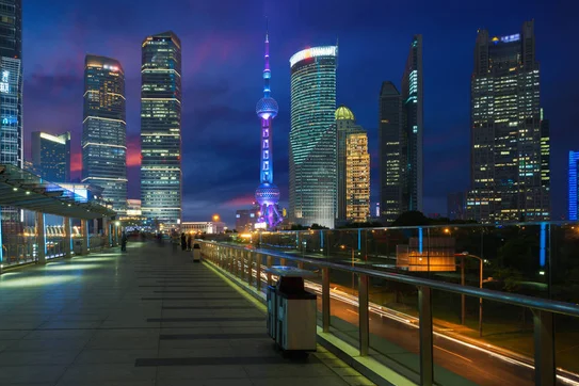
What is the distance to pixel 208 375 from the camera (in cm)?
621

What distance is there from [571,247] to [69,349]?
621 centimetres

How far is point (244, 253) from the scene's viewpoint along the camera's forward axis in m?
16.0

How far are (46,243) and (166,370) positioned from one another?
87.4 ft

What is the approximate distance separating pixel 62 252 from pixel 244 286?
72.2ft

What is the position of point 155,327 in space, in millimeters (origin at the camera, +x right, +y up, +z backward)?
(-2234, -2244, -9323)

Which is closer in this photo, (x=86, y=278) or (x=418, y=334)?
(x=418, y=334)

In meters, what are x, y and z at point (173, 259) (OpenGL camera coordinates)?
(-7.01, -4.03, -33.87)

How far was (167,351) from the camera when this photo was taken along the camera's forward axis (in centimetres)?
749

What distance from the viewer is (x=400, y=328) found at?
5.71 m

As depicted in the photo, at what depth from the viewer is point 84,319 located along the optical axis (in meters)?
10.1

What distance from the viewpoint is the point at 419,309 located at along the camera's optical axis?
522cm

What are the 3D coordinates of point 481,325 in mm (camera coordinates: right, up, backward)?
(1502, -1040, -4416)

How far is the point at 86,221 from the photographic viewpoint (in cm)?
4183

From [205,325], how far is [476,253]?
468 centimetres

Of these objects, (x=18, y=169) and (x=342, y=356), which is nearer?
(x=342, y=356)

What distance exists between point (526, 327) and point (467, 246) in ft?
14.0

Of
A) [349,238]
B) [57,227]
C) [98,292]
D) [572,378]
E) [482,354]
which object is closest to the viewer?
[572,378]

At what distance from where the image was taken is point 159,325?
31.3 feet

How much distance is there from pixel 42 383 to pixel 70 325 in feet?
12.4

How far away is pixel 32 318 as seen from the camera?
1014cm

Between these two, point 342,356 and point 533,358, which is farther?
point 342,356

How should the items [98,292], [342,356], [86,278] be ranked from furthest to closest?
1. [86,278]
2. [98,292]
3. [342,356]
